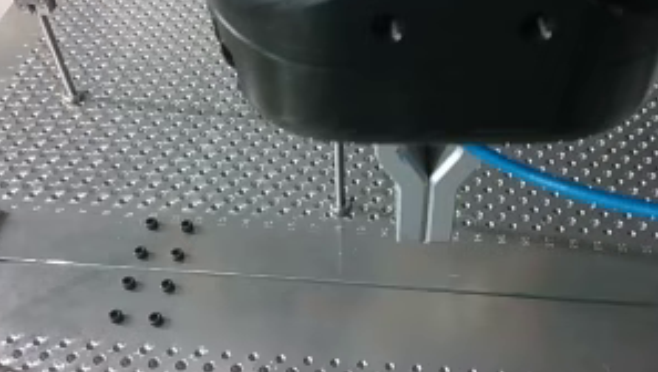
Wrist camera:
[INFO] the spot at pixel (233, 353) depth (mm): 501
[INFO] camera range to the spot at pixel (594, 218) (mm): 574
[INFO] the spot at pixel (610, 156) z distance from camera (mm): 623
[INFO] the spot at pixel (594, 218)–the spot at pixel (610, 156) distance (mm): 82
